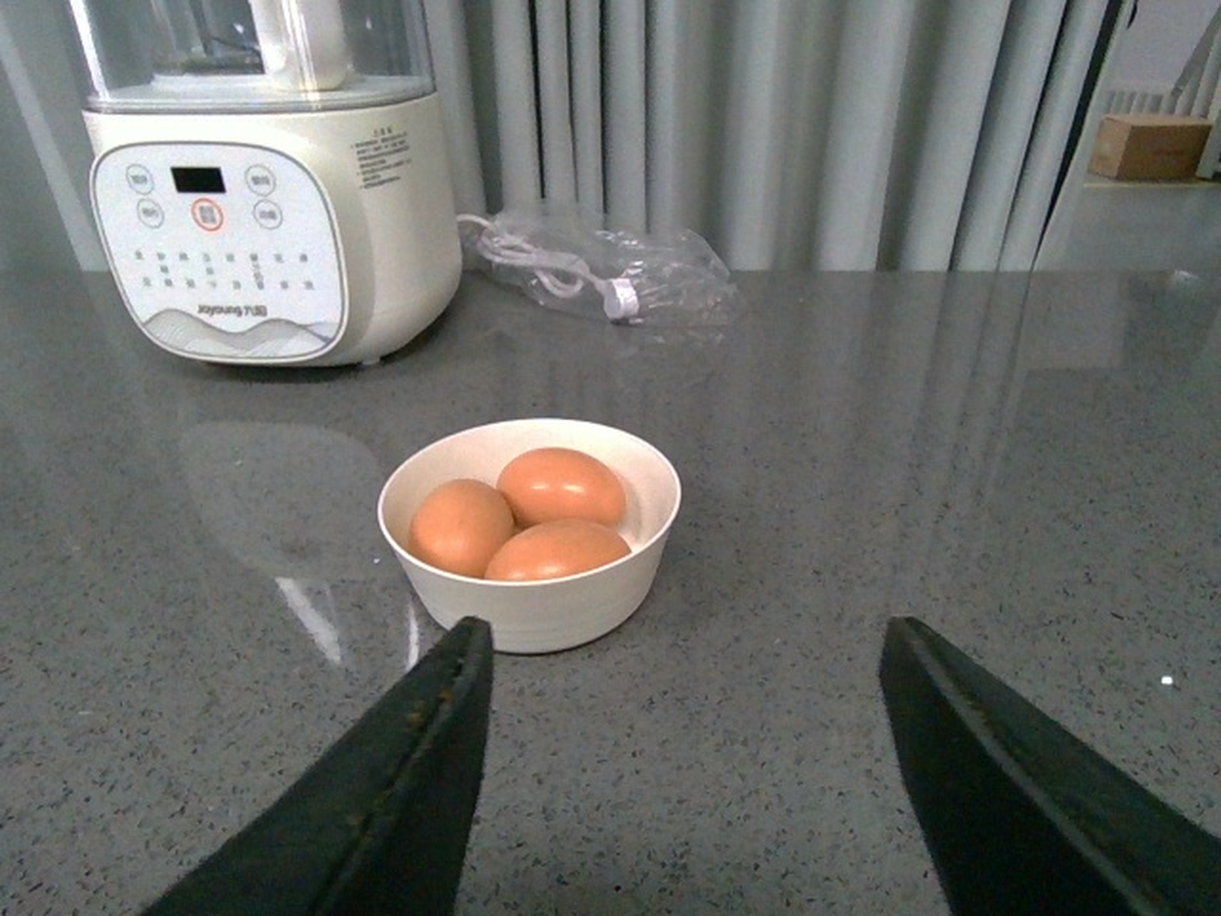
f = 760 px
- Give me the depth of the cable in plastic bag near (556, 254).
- 25.1 inches
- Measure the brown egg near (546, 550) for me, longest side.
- 1.9 inches
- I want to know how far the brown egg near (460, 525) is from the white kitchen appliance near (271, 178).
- 10.2 inches
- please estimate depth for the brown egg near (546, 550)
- 10.6 inches
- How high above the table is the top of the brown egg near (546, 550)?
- 1.8 inches
